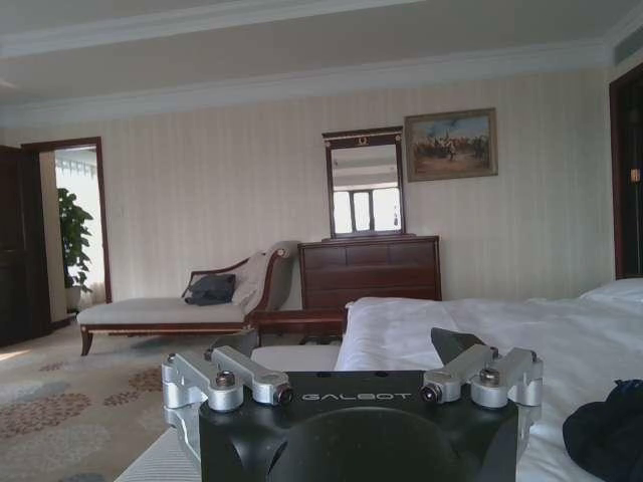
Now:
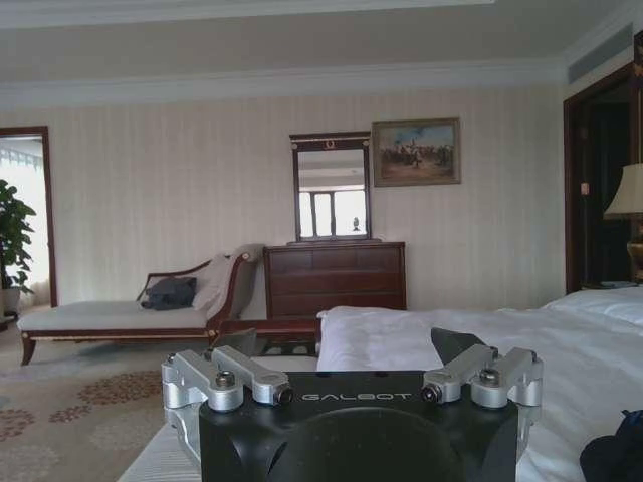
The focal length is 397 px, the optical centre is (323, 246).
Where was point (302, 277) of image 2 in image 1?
[337, 273]
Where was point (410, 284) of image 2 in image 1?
[447, 279]
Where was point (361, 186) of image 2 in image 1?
[396, 182]
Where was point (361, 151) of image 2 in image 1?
[393, 146]
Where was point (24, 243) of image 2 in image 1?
[83, 246]
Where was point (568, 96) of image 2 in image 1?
[613, 79]
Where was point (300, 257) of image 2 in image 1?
[334, 253]
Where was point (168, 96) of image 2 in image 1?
[207, 103]
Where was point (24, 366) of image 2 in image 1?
[84, 356]
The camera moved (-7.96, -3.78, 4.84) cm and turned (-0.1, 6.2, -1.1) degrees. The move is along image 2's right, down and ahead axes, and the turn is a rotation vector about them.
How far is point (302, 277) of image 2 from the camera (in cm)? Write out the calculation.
In image 1: (337, 273)
Lens distortion: small
With the camera's turn undone = (337, 273) rotated by (0.1, -6.2, 1.1) degrees = (293, 272)
Disparity in x = 293 - 302 = -9 px, too small to triangulate
Depth ~ 323.3 cm
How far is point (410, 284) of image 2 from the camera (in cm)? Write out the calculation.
In image 1: (447, 279)
Lens distortion: small
With the camera's turn undone = (447, 279) rotated by (0.1, -6.2, 1.1) degrees = (401, 279)
Disparity in x = 401 - 410 = -9 px, too small to triangulate
Depth ~ 369.6 cm
